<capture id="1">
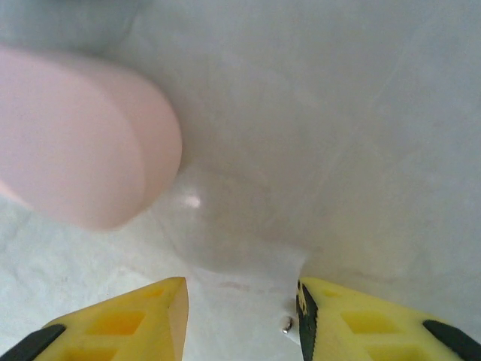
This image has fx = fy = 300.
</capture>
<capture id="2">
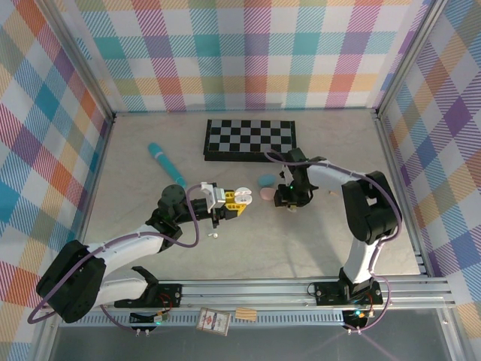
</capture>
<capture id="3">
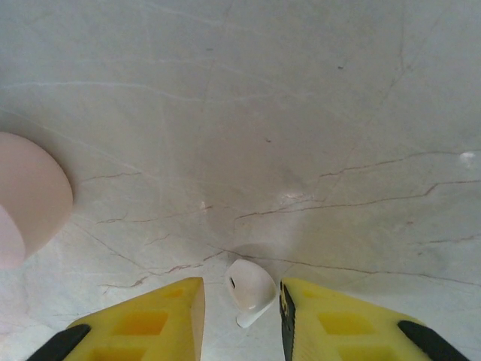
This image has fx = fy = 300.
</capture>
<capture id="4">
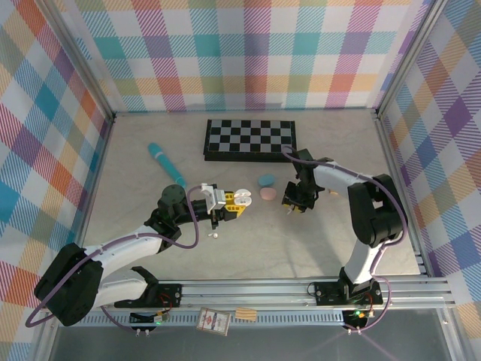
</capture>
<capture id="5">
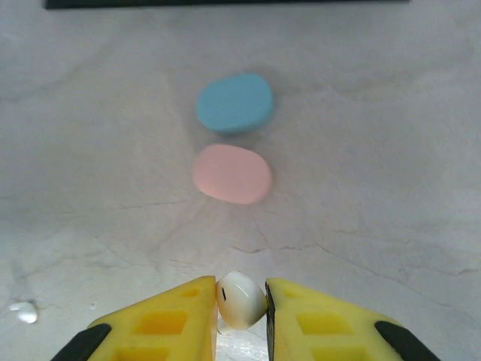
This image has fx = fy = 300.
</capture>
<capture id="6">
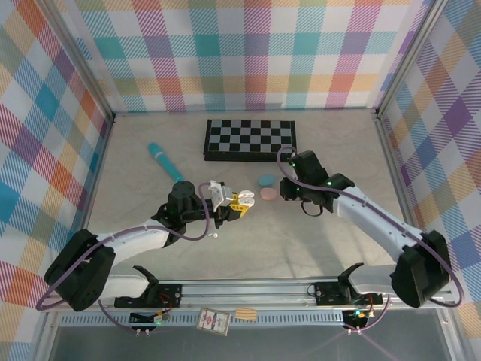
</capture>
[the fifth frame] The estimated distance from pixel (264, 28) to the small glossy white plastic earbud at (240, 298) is 231 millimetres.
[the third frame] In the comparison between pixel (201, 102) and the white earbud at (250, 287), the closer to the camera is pixel (201, 102).
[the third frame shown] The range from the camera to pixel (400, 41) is 55 millimetres.
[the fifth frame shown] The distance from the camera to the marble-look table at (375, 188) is 211 millimetres.
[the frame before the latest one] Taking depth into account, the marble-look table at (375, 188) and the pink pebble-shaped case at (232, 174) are 103 millimetres apart.
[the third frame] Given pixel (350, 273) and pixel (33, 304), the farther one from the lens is pixel (33, 304).
